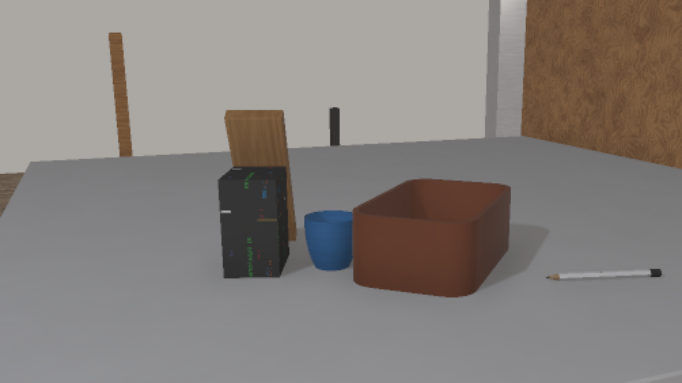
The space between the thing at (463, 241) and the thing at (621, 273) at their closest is 0.051 m.
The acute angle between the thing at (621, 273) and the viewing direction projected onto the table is 87 degrees.
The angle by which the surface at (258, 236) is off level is 90 degrees.
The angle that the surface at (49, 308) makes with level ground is 0 degrees.
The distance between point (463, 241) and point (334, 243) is 0.126 m.
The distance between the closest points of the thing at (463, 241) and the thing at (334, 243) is 0.008 m.
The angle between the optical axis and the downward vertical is 78 degrees.
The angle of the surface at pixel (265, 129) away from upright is 29 degrees.
